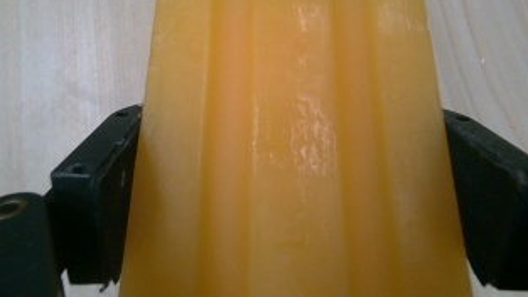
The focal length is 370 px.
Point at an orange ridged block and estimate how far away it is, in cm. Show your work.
Location: (292, 205)
Opposite edges: (142, 131), (442, 131)
Size in pixels = 442 - 142 = 300 px
True size ≈ 6.6 cm
Distance from the camera = focal length × true size / size in pixels = 370 × 6.6 / 300 = 8.1 cm
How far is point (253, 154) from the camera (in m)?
0.078
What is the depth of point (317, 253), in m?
0.072
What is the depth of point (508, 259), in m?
0.066
